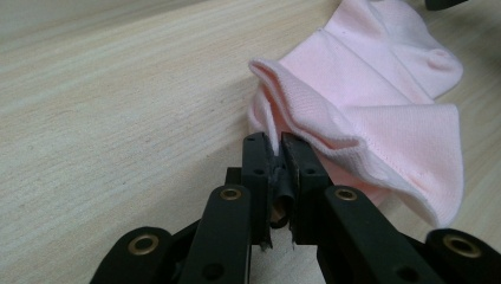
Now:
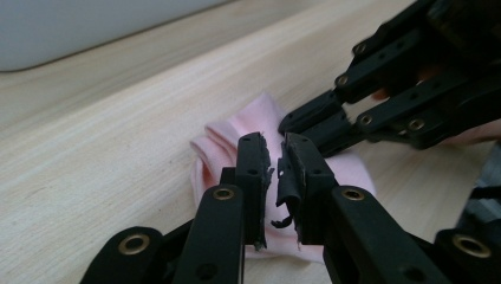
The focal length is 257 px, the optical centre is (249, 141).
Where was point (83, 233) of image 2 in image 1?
[114, 171]
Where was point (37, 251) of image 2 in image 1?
[57, 184]
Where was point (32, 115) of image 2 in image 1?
[59, 24]
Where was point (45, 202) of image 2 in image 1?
[69, 128]
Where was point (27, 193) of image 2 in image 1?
[49, 114]
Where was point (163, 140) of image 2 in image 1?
[214, 75]
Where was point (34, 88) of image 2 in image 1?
out of view
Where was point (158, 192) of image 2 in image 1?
[207, 134]
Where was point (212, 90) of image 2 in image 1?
[271, 27]
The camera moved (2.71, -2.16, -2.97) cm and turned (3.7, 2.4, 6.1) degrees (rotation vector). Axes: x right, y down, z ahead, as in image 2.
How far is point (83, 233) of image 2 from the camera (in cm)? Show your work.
In image 1: (114, 171)
Lens distortion: small
Corrected for the turn = (114, 171) rotated by (-3.7, -2.4, -6.1) degrees = (103, 204)
Shift in y = 204 - 233 = -29 px
Pixels from centre = 204 - 141 = 63 px
Depth = (focal length * move down - pixels from centre * move ahead) / shift = (257 * (-2.16) - 63 * (-2.97)) / (-29) = (-555.12 - (-187.11)) / (-29) = -368.01 / (-29) = 12.7 cm
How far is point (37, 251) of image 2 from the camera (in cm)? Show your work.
In image 1: (57, 184)
Lens distortion: small
Corrected for the turn = (57, 184) rotated by (-3.7, -2.4, -6.1) degrees = (43, 225)
Shift in y = 225 - 251 = -26 px
Pixels from centre = 225 - 141 = 84 px
Depth = (focal length * move down - pixels from centre * move ahead) / shift = (257 * (-2.16) - 84 * (-2.97)) / (-26) = (-555.12 - (-249.48)) / (-26) = -305.64 / (-26) = 11.8 cm
